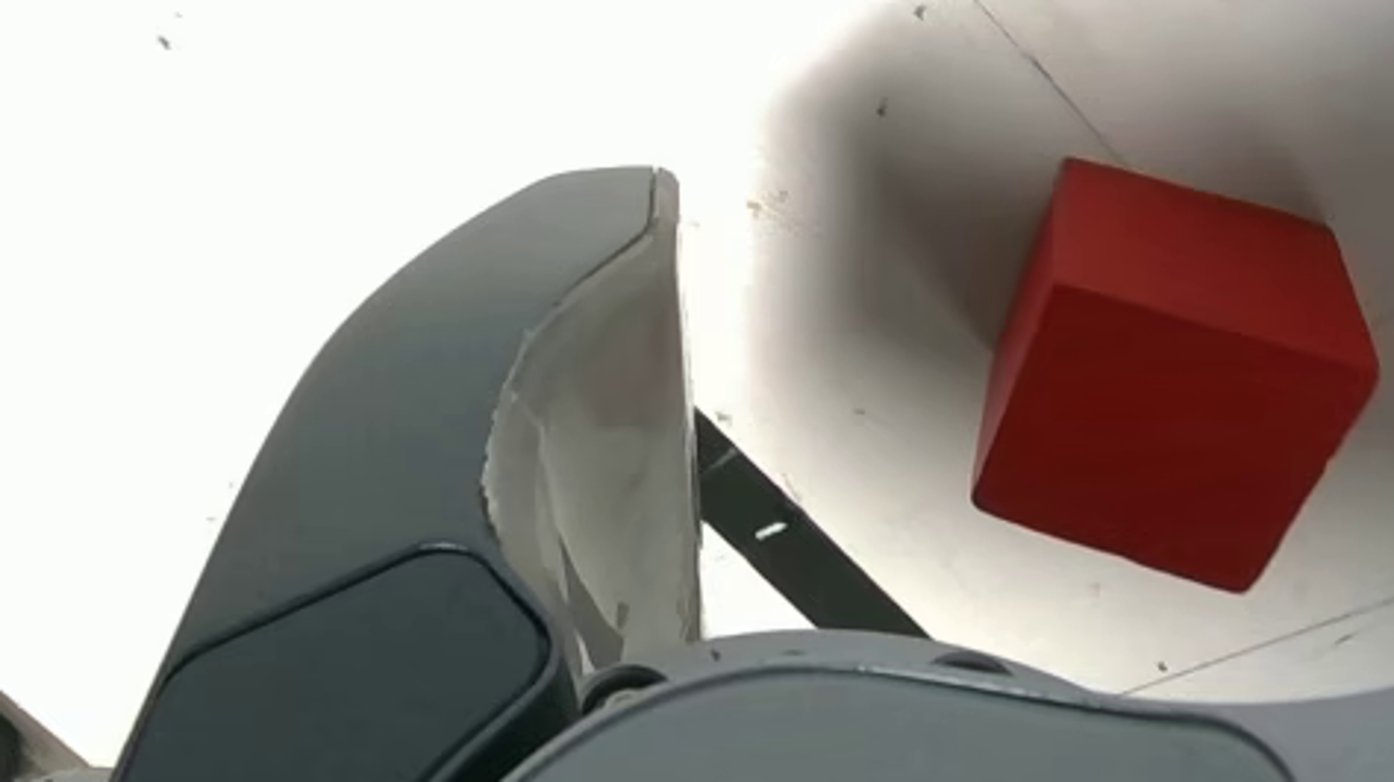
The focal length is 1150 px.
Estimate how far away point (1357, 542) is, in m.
0.19
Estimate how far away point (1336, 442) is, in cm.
14.1
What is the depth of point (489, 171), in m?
0.21
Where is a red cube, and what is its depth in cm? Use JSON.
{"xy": [1166, 366], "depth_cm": 14.4}
